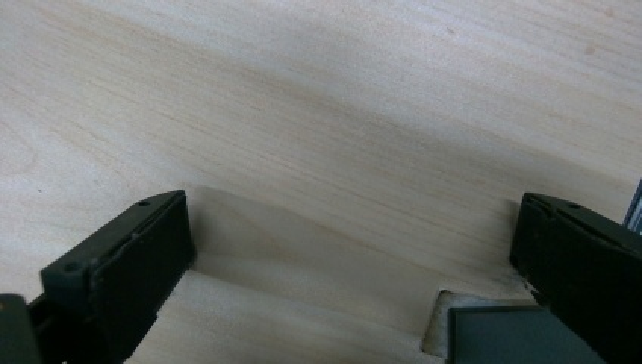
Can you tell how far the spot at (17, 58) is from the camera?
94 mm

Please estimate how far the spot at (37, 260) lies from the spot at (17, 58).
59 mm

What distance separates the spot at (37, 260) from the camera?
98 mm

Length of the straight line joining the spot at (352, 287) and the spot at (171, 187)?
60 mm

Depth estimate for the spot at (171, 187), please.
96 mm

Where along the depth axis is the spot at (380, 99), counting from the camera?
93 mm

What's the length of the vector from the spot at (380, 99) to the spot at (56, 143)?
95 mm

